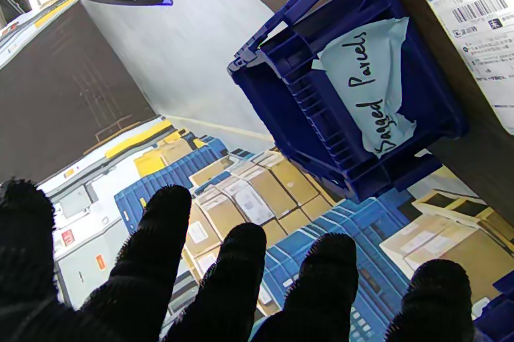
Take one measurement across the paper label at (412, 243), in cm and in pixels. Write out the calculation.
True span ≈ 5.1 cm
Edges: (402, 251), (431, 231)
Span in pixels = √((431 - 402)² + (251 - 231)²) = 35 px
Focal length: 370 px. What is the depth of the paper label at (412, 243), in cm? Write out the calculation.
Depth = focal length · true span / span in pixels = 370 · 5.1 / 35 = 53.9 cm
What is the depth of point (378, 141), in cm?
36.2
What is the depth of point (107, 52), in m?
0.893
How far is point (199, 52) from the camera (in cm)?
80.5
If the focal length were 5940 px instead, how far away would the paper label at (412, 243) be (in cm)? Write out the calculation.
Depth = focal length · true span / span in pixels = 5940 · 5.1 / 35 = 865.5 cm
